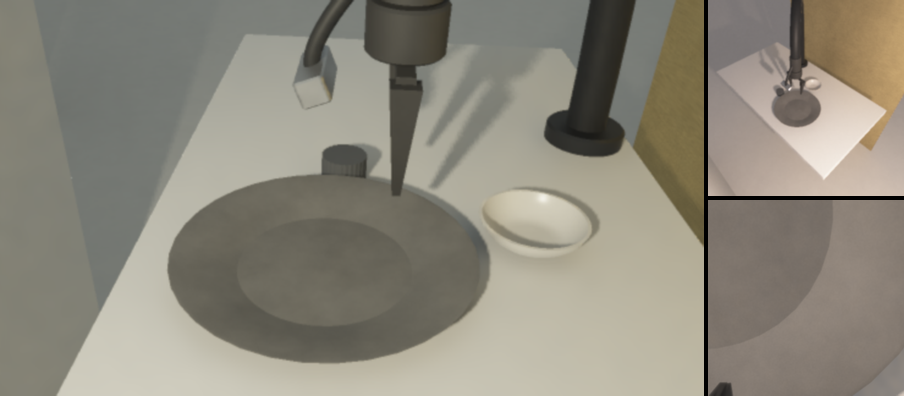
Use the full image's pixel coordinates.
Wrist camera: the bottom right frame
point x=810, y=345 z distance from camera	145 mm
the plate at x=786, y=291 z distance from camera	140 mm
point x=775, y=212 z distance from camera	126 mm
